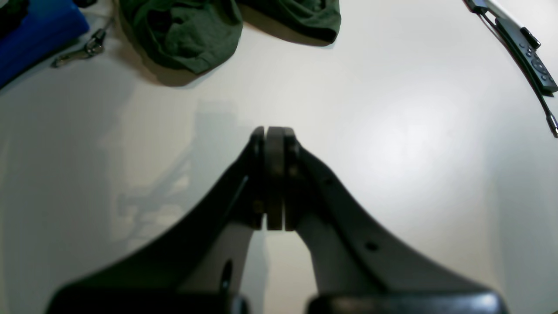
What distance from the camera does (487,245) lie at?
21.7 cm

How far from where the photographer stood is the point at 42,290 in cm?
16.1

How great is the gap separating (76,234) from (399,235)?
10.31 inches

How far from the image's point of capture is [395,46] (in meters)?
0.331

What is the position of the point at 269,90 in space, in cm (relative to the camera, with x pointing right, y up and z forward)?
(-1.1, 7.5, 26.6)

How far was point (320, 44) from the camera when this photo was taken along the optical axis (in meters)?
0.312

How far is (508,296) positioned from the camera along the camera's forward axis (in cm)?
20.0

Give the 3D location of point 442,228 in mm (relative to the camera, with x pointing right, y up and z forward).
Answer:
(150, -66, 219)

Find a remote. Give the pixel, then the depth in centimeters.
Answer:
[532,56], 34.1 centimeters

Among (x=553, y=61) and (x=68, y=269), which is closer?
(x=68, y=269)

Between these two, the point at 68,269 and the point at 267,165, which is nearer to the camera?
the point at 267,165

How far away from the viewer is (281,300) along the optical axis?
177 millimetres

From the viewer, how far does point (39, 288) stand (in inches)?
6.33

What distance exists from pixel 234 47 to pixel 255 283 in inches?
9.76

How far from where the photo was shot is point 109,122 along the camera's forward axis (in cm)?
22.2

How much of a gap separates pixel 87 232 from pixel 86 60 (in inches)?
7.24

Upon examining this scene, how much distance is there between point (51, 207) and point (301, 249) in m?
0.199

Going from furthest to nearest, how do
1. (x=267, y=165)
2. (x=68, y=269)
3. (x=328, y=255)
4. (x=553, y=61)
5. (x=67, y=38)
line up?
1. (x=553, y=61)
2. (x=67, y=38)
3. (x=68, y=269)
4. (x=267, y=165)
5. (x=328, y=255)
